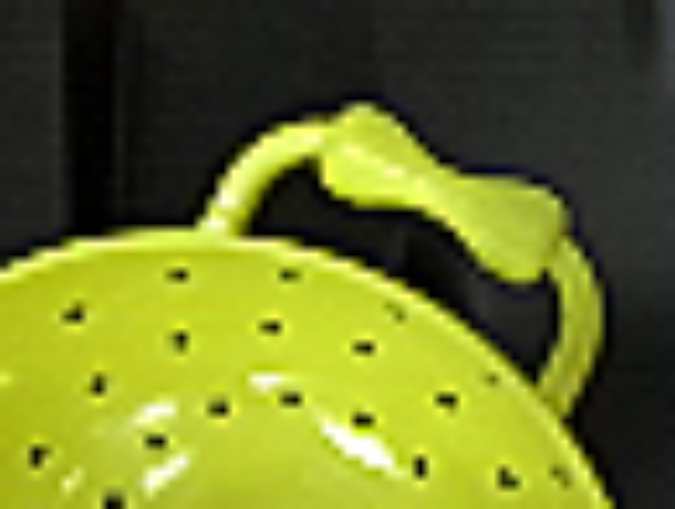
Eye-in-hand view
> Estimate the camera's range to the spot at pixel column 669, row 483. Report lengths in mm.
It's 370 mm away.
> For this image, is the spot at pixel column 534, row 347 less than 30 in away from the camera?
yes
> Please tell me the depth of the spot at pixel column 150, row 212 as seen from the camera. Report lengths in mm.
I'd estimate 572 mm.
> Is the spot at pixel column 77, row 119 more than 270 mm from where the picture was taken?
yes
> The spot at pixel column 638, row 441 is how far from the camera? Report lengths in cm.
38.0 cm or so.
